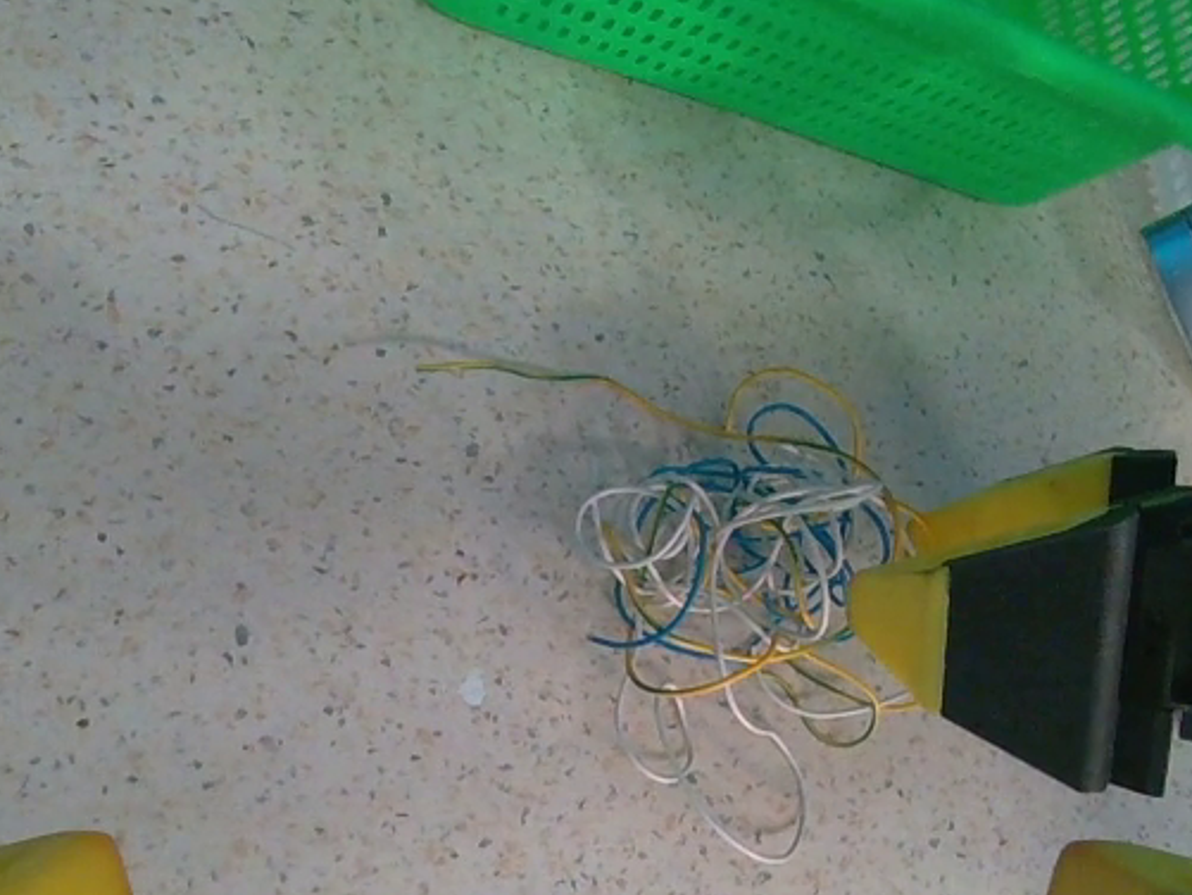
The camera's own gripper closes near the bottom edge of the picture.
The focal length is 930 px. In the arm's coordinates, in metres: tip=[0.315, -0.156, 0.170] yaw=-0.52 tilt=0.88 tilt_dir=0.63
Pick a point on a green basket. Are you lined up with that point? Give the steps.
Green basket: pixel (1007, 91)
Going straight down, the gripper lands at: (304, 855)
Gap right in the picture ≈ 0.200 m
Gap up in the picture ≈ 0.250 m
Picture right, in the arm's axes = (cos(yaw), sin(yaw)) = (cos(-0.52), sin(-0.52)) = (0.868, -0.497)
Picture up, in the arm's axes = (-sin(yaw), cos(yaw)) = (0.497, 0.868)
Move = gap right × picture right + gap up × picture up = 0.200 × (0.868, -0.497) + 0.250 × (0.497, 0.868) = (0.298, 0.118) m
New position = tip + move = (0.315, -0.156) + (0.298, 0.118) = (0.613, -0.038) m
Length of the move = √(0.298² + 0.118²) = 0.321 m
Lined up (within 0.02 m)? 0.321 ≥ 0.02, so no
